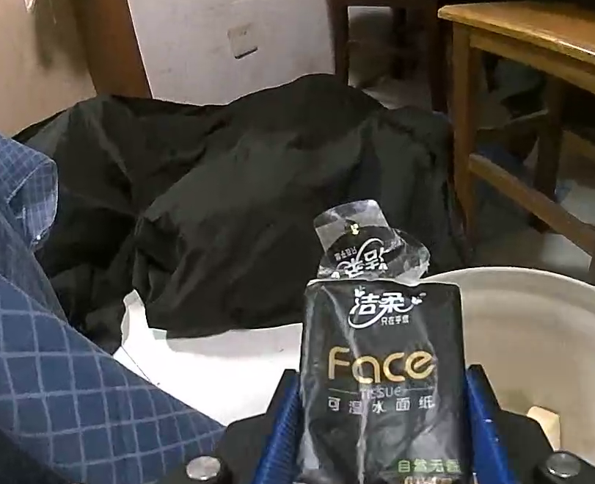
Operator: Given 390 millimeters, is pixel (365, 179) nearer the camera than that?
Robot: No
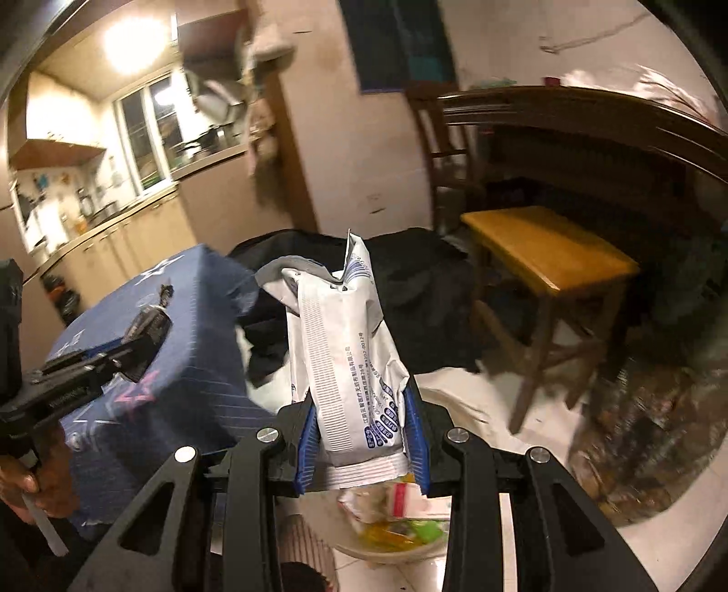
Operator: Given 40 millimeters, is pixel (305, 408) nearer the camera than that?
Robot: No
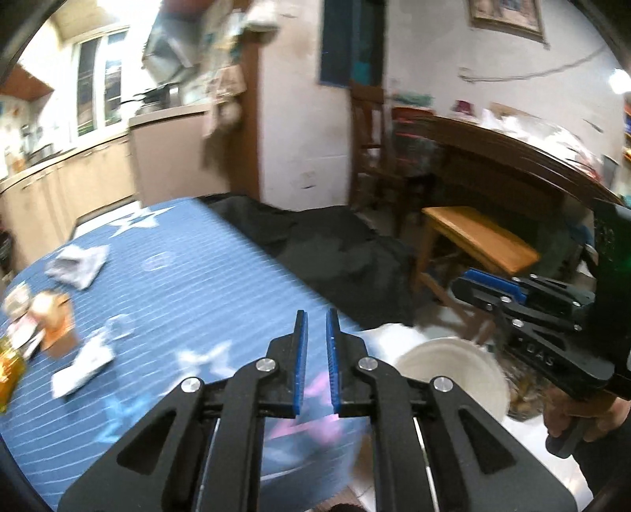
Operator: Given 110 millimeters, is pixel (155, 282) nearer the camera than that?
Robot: No
